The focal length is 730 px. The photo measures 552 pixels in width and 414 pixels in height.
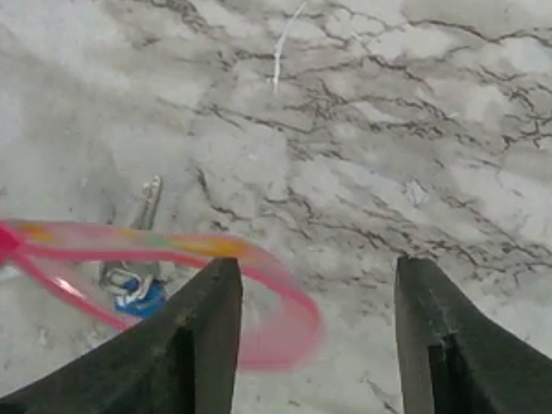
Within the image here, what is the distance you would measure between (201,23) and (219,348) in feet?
0.709

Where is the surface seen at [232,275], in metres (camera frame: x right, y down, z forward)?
(-0.008, 0.012, 0.135)

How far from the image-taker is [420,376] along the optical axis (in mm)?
109

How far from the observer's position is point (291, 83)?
11.95 inches

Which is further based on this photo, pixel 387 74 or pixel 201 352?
pixel 387 74

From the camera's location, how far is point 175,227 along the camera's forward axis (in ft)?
1.033

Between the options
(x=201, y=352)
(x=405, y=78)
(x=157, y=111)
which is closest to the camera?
(x=201, y=352)

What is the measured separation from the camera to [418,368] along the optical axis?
11.2cm

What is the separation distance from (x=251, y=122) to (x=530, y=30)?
0.121 metres

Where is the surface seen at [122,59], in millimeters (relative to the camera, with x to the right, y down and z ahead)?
(-66, -64, 319)

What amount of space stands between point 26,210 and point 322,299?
136mm

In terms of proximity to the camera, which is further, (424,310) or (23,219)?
(23,219)

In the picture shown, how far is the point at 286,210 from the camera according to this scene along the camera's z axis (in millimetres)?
305

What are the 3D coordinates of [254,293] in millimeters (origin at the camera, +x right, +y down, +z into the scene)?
(-8, 36, 308)

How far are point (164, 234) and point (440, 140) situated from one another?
123mm

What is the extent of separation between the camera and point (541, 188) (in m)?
0.284

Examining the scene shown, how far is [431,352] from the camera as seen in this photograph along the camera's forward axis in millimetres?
96

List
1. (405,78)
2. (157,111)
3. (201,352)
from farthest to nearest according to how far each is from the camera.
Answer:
1. (157,111)
2. (405,78)
3. (201,352)

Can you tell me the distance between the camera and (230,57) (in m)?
0.309

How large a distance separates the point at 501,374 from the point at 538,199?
0.217 m

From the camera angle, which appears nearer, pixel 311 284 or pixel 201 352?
pixel 201 352

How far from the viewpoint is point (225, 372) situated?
129 millimetres
